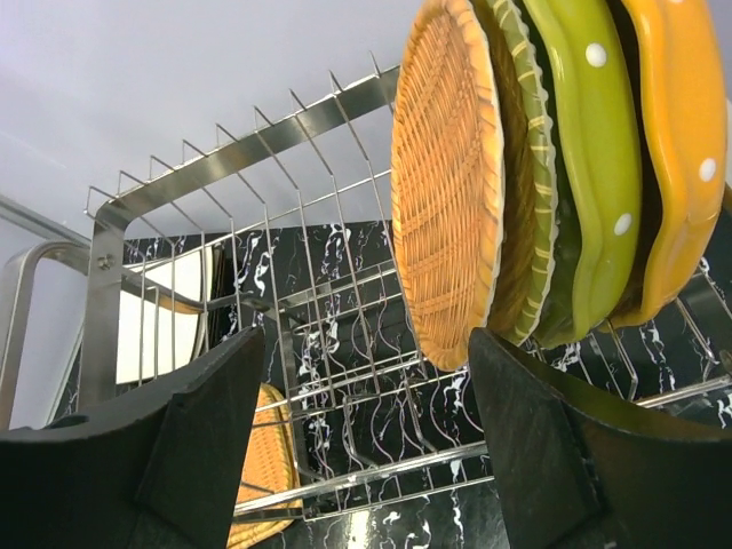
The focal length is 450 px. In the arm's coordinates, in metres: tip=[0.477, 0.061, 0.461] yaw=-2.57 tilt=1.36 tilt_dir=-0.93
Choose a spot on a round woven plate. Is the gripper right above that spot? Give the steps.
Round woven plate: pixel (448, 132)
Going straight down, the gripper lands at: (497, 458)
Error right in the image ≈ 0.031 m (measured parallel to the ground, though from here the point appears left of the landing spot)
Error up in the image ≈ 0.122 m
Image right, in the arm's axes = (cos(yaw), sin(yaw)) = (cos(-2.57), sin(-2.57)) = (-0.841, -0.541)
Image up, in the arm's axes = (-sin(yaw), cos(yaw)) = (0.541, -0.841)
Move = error right × image right + error up × image up = 0.031 × (-0.841, -0.541) + 0.122 × (0.541, -0.841) = (0.040, -0.119) m
Target = tip + move = (0.477, 0.061) + (0.040, -0.119) = (0.517, -0.058) m
Distance to move = √(0.040² + (-0.119)²) = 0.126 m
Lined up (within 0.02 m)? 0.126 ≥ 0.02, so no
